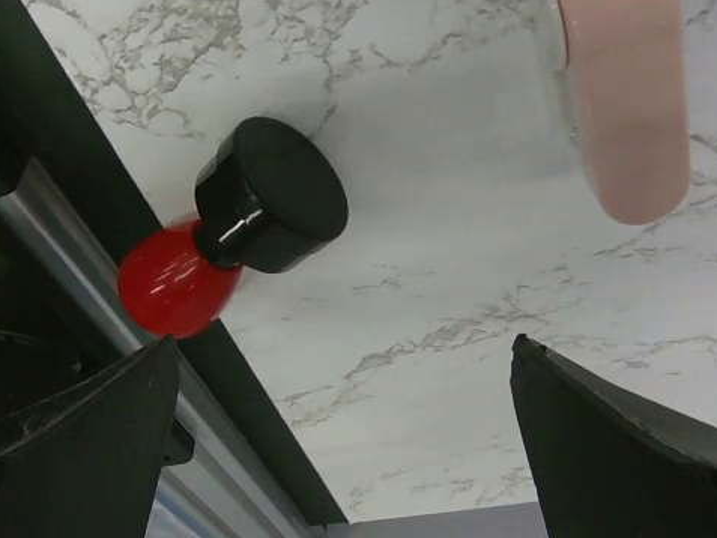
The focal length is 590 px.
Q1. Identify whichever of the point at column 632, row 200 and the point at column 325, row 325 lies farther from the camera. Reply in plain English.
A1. When the point at column 632, row 200 and the point at column 325, row 325 are compared by camera distance, the farther is the point at column 325, row 325.

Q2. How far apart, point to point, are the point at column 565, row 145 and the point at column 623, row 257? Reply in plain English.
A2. The 3D distance between the point at column 565, row 145 and the point at column 623, row 257 comes to 2.4 inches.

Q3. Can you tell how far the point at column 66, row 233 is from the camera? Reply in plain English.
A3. The depth at the point at column 66, row 233 is 8.4 inches.

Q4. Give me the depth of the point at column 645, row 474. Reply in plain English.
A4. From the lens, the point at column 645, row 474 is about 3.3 inches away.

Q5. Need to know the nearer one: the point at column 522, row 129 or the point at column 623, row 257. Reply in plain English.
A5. Of the point at column 522, row 129 and the point at column 623, row 257, the one in front from the camera's view is the point at column 522, row 129.

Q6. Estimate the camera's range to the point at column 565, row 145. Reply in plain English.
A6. From the lens, the point at column 565, row 145 is about 7.3 inches away.

